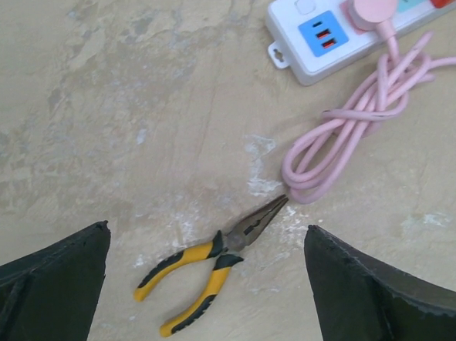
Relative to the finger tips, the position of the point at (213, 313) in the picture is lower.
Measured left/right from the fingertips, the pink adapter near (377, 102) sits 5 inches right.
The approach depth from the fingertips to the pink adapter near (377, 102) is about 5 inches.
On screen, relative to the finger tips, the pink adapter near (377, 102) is higher.
